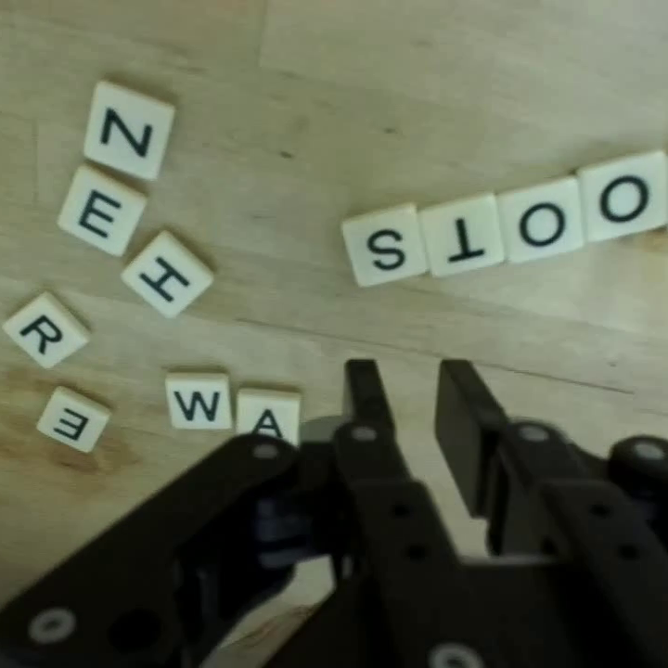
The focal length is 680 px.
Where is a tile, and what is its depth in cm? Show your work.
Pixel: (268, 407)
Edge pixels: (236, 412), (300, 418)
Size in the image = sqrt((300 - 236)^2 + (418 - 412)^2) = 64 px
Actual size ≈ 1.9 cm
Distance from the camera = focal length * actual size / size in the image = 680 * 1.9 / 64 = 20.2 cm
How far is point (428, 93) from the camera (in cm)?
15.5
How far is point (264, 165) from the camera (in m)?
0.17
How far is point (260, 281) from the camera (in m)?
0.18
